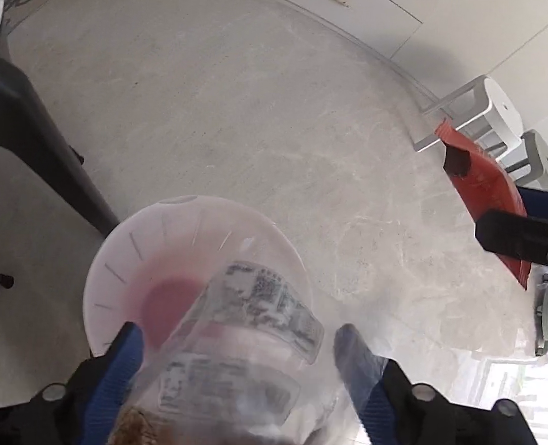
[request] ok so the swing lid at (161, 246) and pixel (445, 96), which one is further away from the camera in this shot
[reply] pixel (445, 96)
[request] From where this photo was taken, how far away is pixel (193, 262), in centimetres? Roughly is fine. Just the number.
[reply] 49
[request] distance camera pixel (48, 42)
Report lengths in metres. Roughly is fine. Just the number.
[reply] 0.88
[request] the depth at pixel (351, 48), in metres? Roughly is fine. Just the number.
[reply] 1.40
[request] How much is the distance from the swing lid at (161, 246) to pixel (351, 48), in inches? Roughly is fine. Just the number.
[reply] 57
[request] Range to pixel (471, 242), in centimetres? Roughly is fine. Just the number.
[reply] 128
